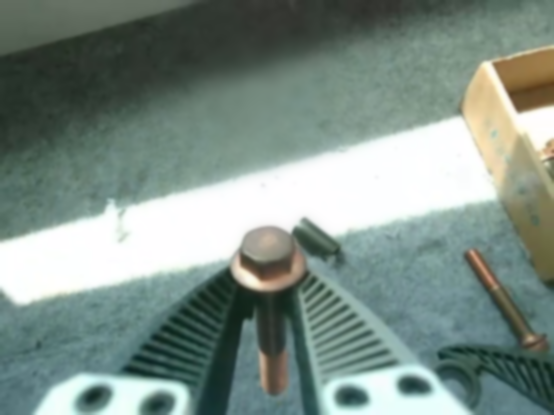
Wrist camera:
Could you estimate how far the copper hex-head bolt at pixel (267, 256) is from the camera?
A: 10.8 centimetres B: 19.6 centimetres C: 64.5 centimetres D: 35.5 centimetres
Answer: A: 10.8 centimetres
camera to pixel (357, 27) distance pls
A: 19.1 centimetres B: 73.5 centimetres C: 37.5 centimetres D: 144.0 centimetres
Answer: C: 37.5 centimetres
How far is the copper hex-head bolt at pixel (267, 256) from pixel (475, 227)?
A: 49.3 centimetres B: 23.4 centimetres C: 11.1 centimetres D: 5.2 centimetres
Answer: B: 23.4 centimetres
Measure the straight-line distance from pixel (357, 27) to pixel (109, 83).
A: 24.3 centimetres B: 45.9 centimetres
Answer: A: 24.3 centimetres
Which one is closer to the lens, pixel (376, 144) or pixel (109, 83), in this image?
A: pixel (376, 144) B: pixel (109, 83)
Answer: A: pixel (376, 144)
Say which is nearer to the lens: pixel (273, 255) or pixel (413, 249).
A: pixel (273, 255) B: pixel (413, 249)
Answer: A: pixel (273, 255)
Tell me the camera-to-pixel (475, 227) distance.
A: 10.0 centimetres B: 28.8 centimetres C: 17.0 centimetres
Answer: B: 28.8 centimetres
